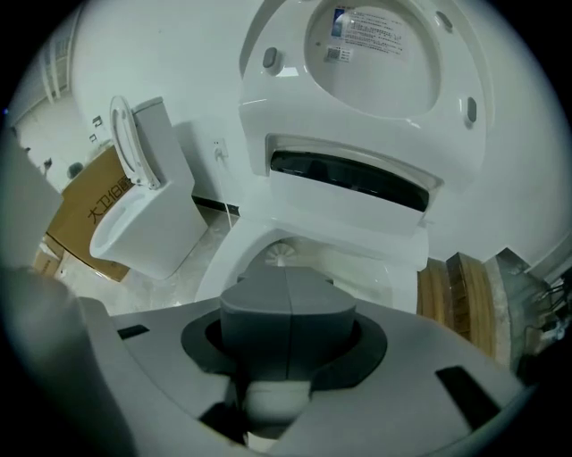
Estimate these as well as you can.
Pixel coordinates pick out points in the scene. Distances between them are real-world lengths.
Report the point-to-point distance between point (379,135) and point (315,206). Roughly 14.9 centimeters in a straight line.
If you measured from the camera, how much farther would point (315,206) be than point (379,135)? by 9.8 centimeters
Could you work out the distance between point (209,140) and point (227,165)? I get 13.7 centimeters.
From the camera, how far is point (393,185)? About 17.9 centimeters from the camera.
Tell me how far into the scene point (227,165) sits, measured from the camera. Maybe 56.4 centimeters.
Does point (243,236) sit beyond the 16 centimeters mark from the camera? (Y/N) Y.
